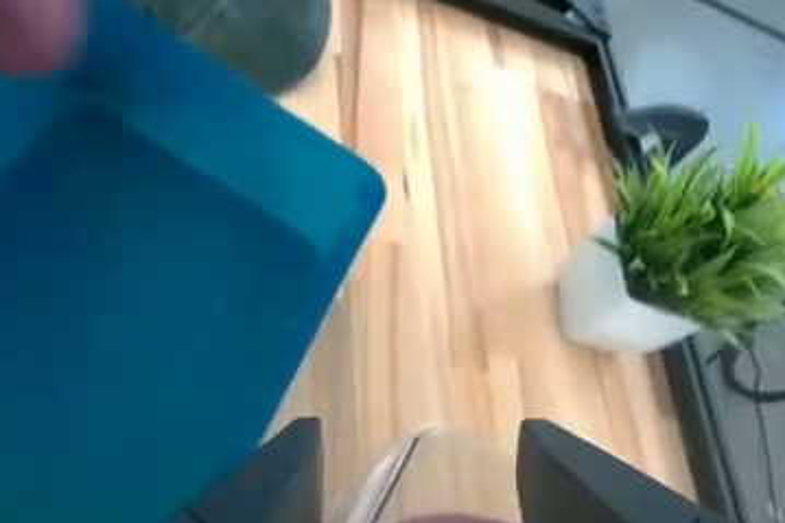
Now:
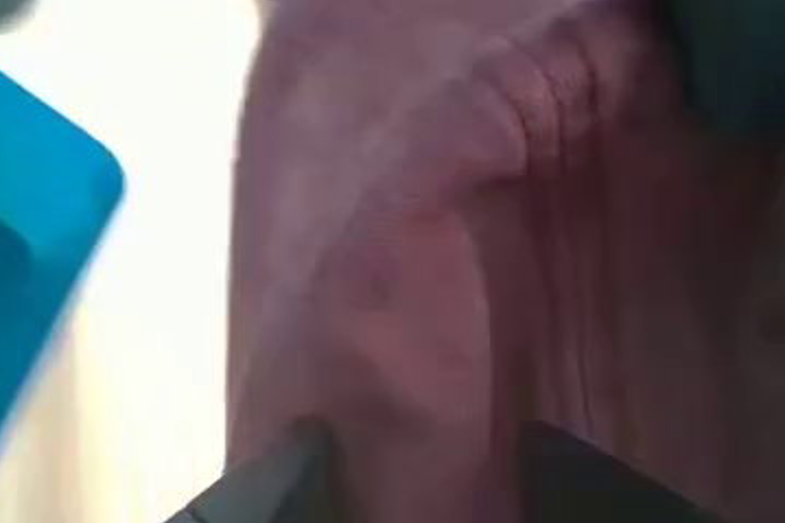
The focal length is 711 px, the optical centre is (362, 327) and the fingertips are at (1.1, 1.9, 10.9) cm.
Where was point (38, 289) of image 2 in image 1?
[323, 277]
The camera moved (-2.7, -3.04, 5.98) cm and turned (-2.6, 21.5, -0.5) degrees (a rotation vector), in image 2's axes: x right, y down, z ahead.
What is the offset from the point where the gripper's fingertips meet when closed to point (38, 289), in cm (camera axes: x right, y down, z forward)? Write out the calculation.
Match in image 1: (323, 277)
Lens distortion: small
Without the rotation = (323, 277) rotated by (2.6, -21.5, 0.5) degrees = (36, 236)
Disparity in y = 236 - 289 = -53 px
Pixels from centre = 236 - 327 = -91 px
Depth = (focal length * move down - pixels from centre * move ahead) / disparity = (711 * (-3.04) - (-91) * 5.98) / (-53) = (-2161.44 - (-544.18)) / (-53) = -1617.26 / (-53) = 30.5 cm
Right of the camera = (x - centre x) * depth / focal length = (38 - 362) * 30.5 / 711 = -13.9 cm
Down from the camera = (y - centre y) * depth / focal length = (289 - 327) * 30.5 / 711 = -1.6 cm
From the fingertips = (right, down, depth) - fingertips = (-13.9, -1.6, 30.5) - (1.1, 1.9, 10.9) = (-15.0, -3.5, 19.6) cm
Would the fingertips close on that exact spot? no
